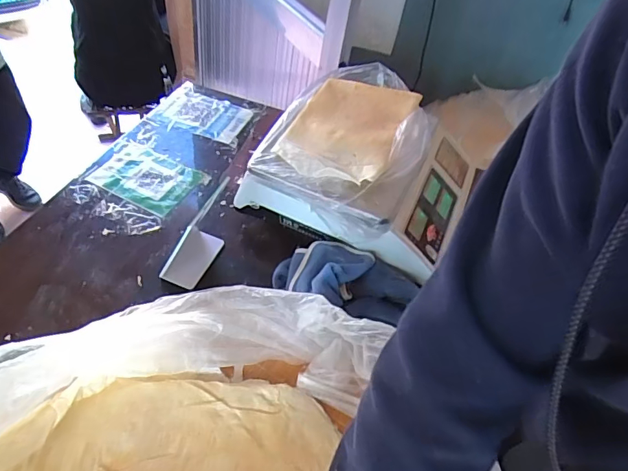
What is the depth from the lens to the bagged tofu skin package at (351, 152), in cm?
76.6
